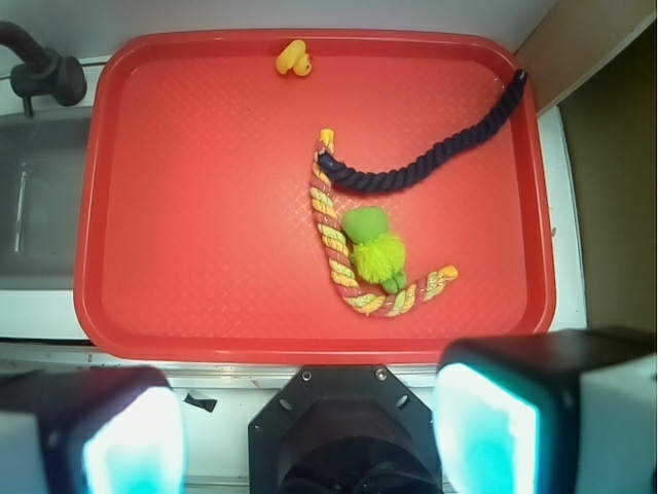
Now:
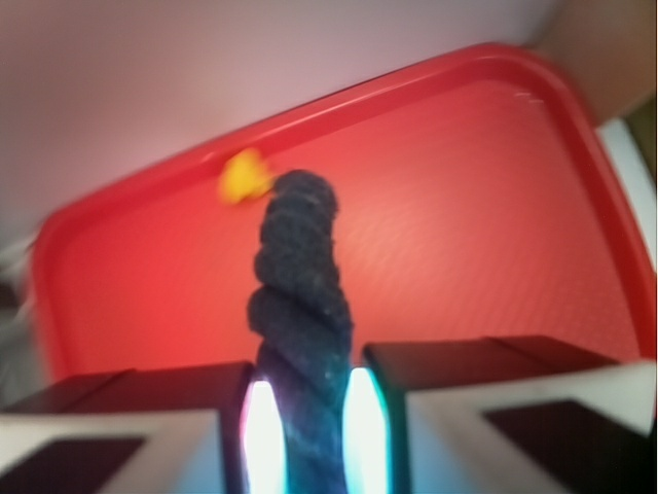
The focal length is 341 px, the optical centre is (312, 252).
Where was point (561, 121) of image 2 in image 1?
[515, 104]
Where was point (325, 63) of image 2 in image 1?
[373, 3]
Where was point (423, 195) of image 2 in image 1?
[407, 117]
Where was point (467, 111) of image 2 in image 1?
[455, 76]
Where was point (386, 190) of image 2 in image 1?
[383, 106]
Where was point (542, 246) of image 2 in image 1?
[475, 178]
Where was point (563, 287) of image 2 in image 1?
[482, 209]
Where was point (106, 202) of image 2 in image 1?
[180, 43]
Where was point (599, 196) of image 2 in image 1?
[525, 157]
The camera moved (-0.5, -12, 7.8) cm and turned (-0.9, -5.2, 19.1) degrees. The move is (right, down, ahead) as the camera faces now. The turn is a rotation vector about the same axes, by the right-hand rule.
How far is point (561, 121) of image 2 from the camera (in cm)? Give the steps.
Match in image 1: (515, 104)
Lens distortion: too large to triangulate
Depth: about 21.8 cm
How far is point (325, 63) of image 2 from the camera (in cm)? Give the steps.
Match in image 1: (373, 3)
Lens distortion: too large to triangulate
Depth: about 20.9 cm
